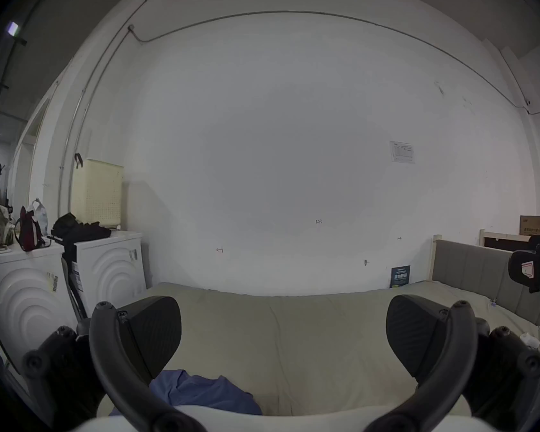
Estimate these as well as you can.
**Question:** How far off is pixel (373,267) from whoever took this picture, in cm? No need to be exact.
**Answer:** Estimated at 109 centimetres.

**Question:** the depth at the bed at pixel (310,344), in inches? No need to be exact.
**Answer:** Approximately 23 inches.

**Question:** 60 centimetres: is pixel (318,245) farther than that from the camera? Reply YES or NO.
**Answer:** YES.

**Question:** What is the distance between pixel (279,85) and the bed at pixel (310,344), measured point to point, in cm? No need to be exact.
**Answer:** Best guess: 155 centimetres.

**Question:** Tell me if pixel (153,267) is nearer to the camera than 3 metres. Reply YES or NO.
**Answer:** YES.

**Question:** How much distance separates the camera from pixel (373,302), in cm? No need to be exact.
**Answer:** 86 centimetres.

